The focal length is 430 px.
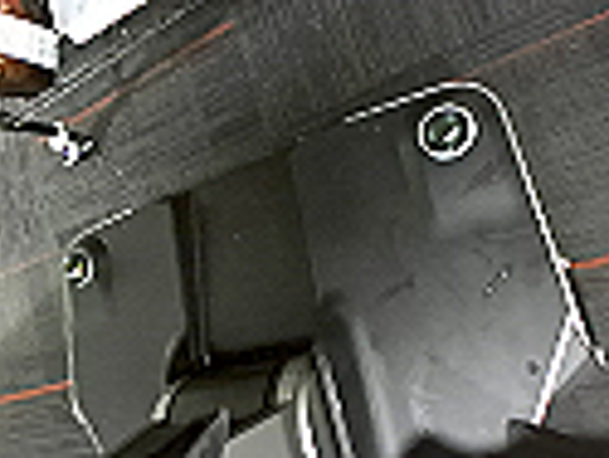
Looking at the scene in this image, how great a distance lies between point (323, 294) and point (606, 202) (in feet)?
1.466

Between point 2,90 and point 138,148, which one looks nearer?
point 2,90

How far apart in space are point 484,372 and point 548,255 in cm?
12.0

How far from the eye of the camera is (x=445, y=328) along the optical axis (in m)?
0.410

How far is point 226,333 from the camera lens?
1.784 feet

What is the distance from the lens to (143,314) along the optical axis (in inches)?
22.62

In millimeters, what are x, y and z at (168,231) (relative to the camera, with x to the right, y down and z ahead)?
(-187, 3, 577)

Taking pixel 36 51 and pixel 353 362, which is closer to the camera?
pixel 353 362

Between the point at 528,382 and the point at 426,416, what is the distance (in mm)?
96

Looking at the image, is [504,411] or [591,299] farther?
[591,299]

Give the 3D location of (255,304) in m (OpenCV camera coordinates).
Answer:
(-0.062, 0.095, 0.533)

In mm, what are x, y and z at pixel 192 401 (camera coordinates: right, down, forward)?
(-115, 178, 431)

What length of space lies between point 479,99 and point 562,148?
0.299m

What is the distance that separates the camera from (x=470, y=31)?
0.678 metres

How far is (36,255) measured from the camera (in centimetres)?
107.5

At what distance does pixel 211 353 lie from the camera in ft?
1.789

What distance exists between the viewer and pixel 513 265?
39.3cm

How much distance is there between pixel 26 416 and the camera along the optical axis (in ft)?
3.603

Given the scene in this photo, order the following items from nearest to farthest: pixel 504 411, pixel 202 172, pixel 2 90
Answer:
pixel 504 411 → pixel 2 90 → pixel 202 172

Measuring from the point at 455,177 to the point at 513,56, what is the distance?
0.356 metres

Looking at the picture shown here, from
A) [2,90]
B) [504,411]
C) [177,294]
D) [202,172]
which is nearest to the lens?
[504,411]

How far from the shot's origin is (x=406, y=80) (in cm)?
71.6

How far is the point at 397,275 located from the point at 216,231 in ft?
0.873
